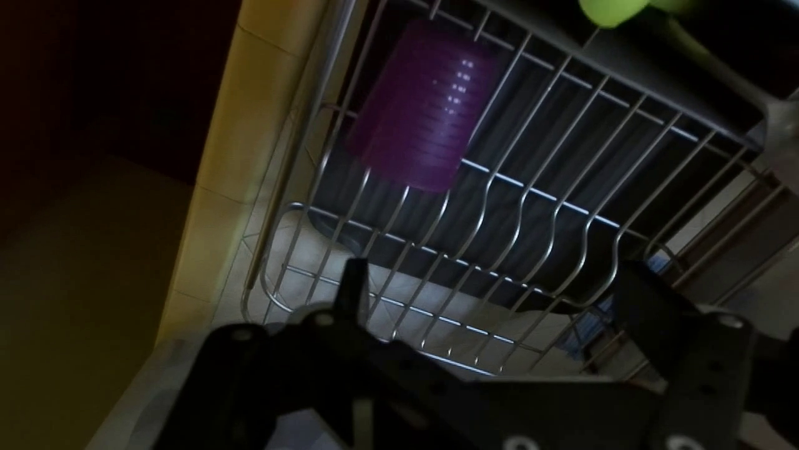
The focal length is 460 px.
<question>For a two-finger grasp, how wide is the purple cup at (x=424, y=110)?
(a) 16.2 cm
(b) 35.4 cm
(c) 7.4 cm</question>
<answer>(c)</answer>
<question>The purple cup at (x=424, y=110): how long?
(a) 10.8 cm
(b) 5.4 cm</question>
<answer>(a)</answer>
<question>depth from camera for the dark dish rack at (x=555, y=200)
(a) 20.0 cm
(b) 36.7 cm
(c) 10.9 cm
(d) 5.9 cm</question>
<answer>(b)</answer>
